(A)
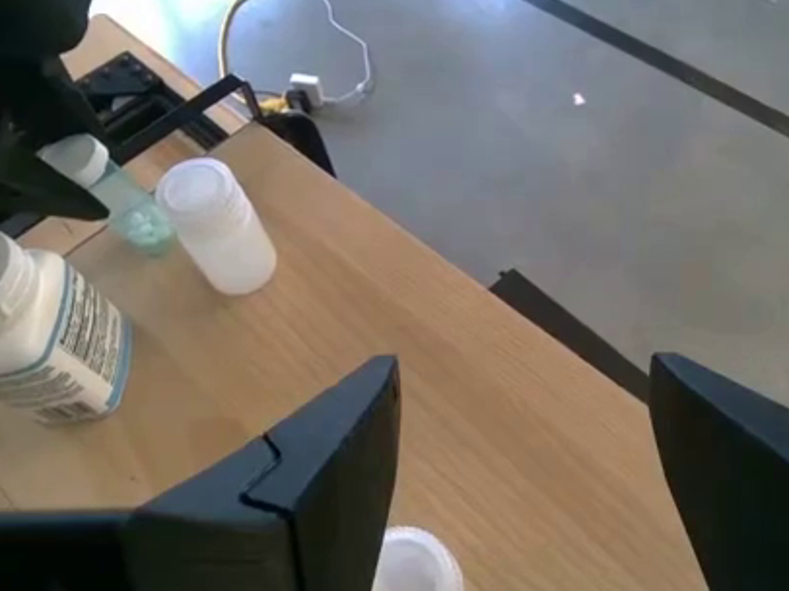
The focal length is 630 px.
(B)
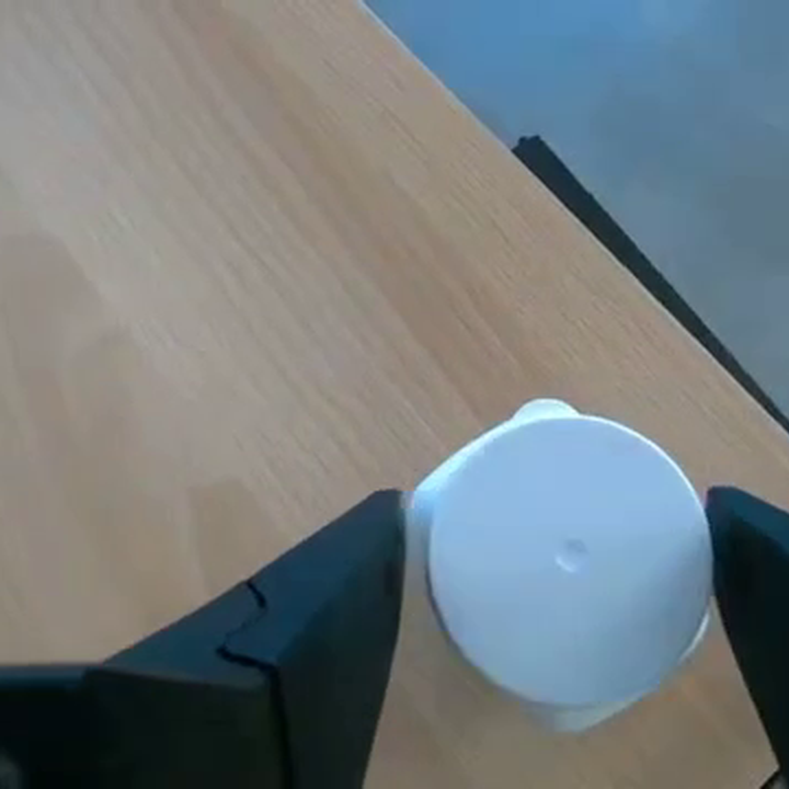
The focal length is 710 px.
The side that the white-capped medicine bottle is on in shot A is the left.
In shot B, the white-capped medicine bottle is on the right.
